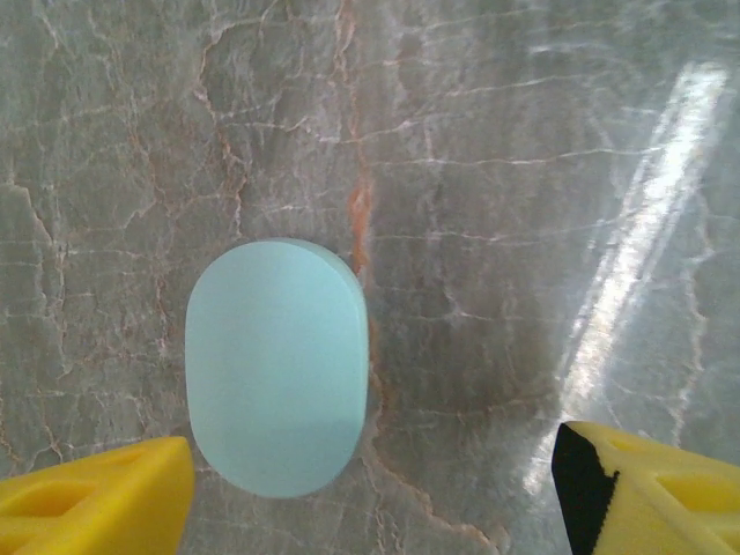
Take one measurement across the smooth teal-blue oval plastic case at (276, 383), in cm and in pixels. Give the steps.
True size ≈ 6.0 cm
Opposite edges: (276, 239), (276, 496)
Size in the image = 496 − 239 = 257 px
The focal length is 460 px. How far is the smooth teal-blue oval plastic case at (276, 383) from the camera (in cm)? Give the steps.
Distance from the camera = focal length × true size / size in the image = 460 × 6.0 / 257 = 10.7 cm
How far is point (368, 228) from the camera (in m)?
0.118
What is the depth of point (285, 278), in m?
0.101
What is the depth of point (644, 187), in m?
0.110
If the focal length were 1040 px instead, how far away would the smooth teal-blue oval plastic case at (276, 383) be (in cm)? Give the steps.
Distance from the camera = focal length × true size / size in the image = 1040 × 6.0 / 257 = 24.3 cm
